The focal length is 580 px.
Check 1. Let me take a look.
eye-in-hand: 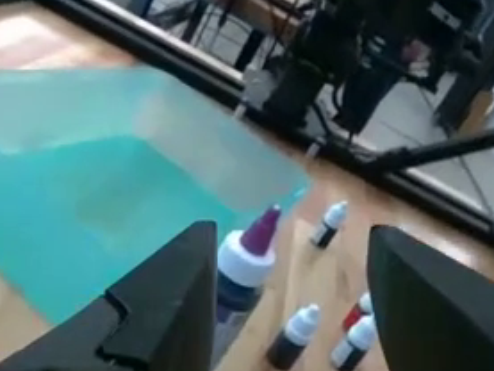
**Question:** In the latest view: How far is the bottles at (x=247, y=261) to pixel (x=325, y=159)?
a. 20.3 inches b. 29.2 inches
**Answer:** a

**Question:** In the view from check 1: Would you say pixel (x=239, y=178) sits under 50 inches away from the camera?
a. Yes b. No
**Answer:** a

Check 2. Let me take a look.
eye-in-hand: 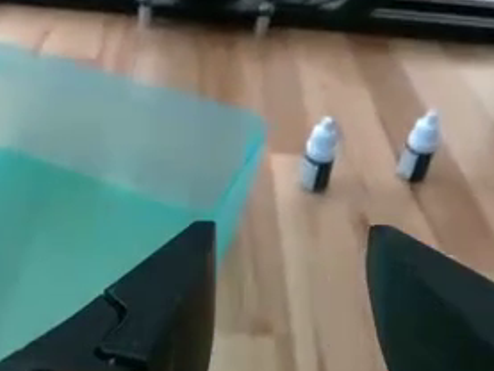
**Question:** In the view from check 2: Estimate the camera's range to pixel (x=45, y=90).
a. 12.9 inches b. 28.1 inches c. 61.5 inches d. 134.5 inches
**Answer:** a

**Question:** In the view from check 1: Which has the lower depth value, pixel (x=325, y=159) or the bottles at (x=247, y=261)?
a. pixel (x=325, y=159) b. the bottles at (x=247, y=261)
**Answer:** b

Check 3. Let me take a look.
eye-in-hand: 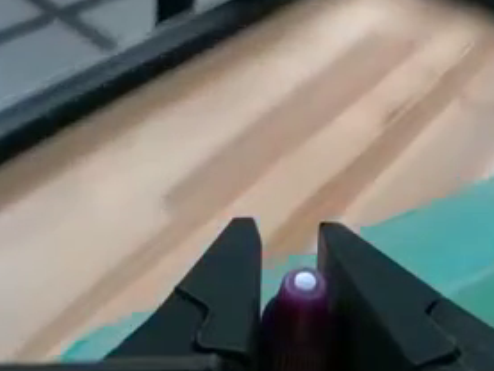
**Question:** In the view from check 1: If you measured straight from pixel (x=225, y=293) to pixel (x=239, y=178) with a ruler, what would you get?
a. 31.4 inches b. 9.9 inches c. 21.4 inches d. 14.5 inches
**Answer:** b

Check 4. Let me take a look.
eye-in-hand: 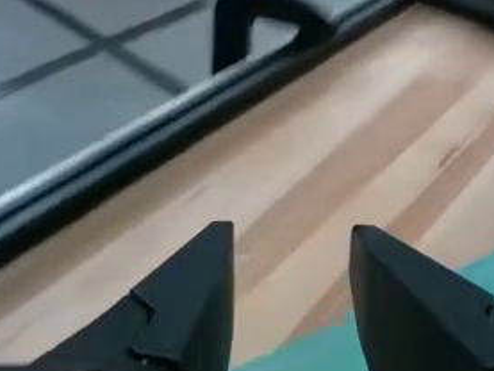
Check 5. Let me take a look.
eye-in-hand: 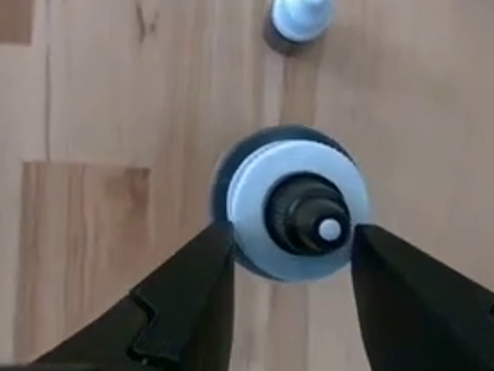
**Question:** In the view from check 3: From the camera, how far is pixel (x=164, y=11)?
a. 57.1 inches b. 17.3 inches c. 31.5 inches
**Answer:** b

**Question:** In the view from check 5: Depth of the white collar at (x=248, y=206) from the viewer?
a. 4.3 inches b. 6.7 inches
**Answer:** a

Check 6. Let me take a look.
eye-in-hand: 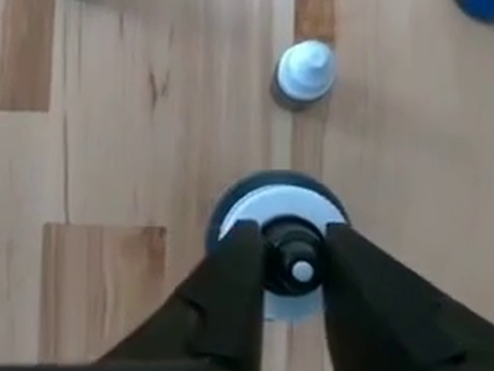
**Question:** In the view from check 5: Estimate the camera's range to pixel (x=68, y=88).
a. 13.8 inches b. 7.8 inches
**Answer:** b

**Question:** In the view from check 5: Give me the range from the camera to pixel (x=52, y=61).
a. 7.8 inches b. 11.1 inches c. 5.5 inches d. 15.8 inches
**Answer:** a

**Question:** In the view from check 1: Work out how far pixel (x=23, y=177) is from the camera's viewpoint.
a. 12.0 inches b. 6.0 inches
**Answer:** a

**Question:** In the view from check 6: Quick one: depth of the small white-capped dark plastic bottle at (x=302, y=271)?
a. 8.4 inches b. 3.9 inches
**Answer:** b

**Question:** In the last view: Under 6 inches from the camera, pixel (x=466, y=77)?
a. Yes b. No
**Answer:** b

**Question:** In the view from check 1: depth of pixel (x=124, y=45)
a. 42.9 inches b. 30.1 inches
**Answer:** b

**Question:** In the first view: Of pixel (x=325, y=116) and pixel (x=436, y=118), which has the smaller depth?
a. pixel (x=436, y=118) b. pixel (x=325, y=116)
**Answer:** b

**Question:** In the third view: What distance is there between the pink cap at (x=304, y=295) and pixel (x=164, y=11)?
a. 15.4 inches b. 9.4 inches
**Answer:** a

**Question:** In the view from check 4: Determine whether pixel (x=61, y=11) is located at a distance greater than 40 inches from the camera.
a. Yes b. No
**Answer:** a

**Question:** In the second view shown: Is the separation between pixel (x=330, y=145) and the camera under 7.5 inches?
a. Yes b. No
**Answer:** b

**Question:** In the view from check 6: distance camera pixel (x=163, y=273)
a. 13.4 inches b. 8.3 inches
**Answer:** b

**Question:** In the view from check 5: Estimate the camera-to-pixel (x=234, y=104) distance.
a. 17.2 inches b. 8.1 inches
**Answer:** b

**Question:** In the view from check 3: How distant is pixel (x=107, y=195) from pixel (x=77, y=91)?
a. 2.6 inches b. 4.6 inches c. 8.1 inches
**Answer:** a

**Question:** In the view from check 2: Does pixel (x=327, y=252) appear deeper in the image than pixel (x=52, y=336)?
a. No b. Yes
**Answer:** b

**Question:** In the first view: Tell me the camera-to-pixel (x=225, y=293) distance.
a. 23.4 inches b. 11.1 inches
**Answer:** b

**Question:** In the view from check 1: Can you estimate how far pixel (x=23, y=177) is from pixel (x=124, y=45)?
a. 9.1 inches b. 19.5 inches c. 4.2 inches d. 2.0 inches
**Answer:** b

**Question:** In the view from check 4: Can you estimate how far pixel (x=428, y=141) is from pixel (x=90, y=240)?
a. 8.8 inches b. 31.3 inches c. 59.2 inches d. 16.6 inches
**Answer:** a

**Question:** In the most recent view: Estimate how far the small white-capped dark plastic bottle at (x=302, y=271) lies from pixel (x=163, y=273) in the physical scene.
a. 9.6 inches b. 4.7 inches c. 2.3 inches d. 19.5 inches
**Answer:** b

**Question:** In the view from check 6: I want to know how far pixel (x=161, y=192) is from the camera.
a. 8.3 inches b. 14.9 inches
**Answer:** a

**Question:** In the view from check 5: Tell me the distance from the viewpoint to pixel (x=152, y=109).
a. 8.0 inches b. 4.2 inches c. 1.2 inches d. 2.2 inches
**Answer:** a

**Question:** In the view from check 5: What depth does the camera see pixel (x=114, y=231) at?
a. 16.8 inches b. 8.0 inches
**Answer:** b

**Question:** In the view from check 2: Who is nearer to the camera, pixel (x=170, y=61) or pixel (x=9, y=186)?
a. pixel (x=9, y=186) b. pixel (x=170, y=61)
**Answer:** a

